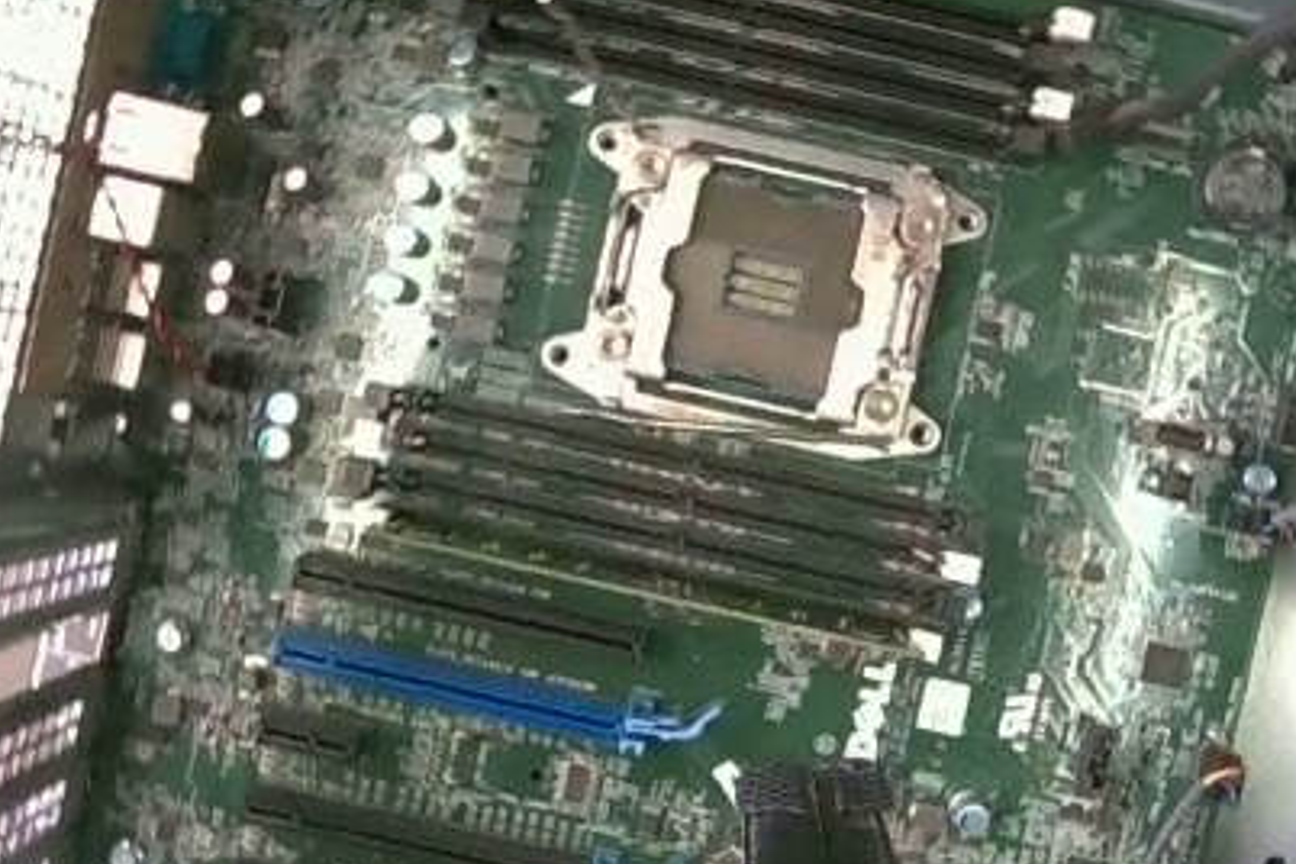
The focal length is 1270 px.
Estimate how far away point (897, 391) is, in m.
0.32
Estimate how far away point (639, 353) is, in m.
0.32
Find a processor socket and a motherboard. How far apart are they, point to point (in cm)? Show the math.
Processor socket: at (768, 269), depth ≈ 32.5 cm
Motherboard: at (704, 369), depth ≈ 32.4 cm
Difference across the image ≈ 3.0 cm
Depth difference = 32.5 − 32.4 = 0.1 cm
Straight-line distance = √(difference across the image² + depth difference²) = √(3.0² + 0.1²) = 3.0 cm
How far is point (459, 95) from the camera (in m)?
0.33
